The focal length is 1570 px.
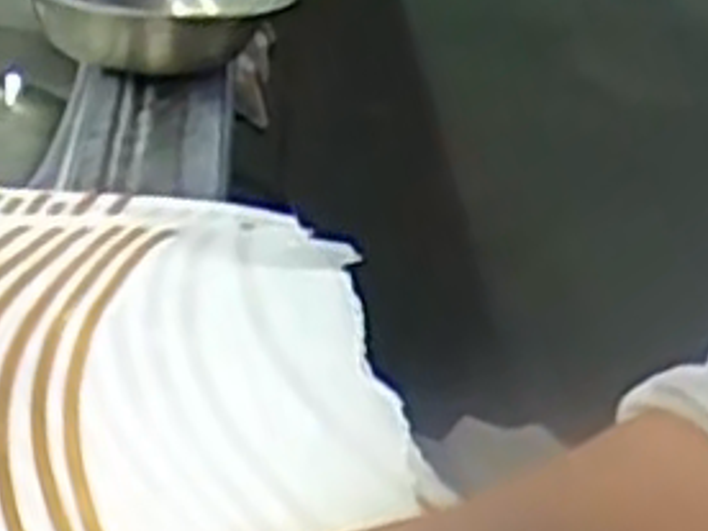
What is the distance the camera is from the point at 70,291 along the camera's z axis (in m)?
0.60

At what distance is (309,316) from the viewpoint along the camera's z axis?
60.7cm

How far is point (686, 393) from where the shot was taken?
1.299ft

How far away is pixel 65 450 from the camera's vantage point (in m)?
0.50

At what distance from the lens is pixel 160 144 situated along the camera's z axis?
2.527 ft

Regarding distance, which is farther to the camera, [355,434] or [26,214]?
[26,214]

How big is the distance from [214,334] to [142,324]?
0.03 m

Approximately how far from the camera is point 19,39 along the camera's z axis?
1.09 meters

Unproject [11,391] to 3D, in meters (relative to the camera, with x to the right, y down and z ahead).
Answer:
(-0.116, 0.043, 0.525)

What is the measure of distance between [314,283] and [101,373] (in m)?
0.12

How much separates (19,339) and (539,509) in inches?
10.66

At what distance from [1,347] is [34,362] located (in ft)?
0.05

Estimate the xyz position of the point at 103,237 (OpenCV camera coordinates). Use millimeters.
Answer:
(-106, -12, 660)

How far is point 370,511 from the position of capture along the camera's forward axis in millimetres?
503

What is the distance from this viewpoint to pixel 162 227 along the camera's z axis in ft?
2.20

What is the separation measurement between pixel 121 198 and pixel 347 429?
8.37 inches

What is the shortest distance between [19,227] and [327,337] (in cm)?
15.8

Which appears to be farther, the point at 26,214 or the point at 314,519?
the point at 26,214

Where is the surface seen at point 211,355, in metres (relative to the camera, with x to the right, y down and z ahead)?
(-0.052, 0.033, 0.573)

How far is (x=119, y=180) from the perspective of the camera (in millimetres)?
733
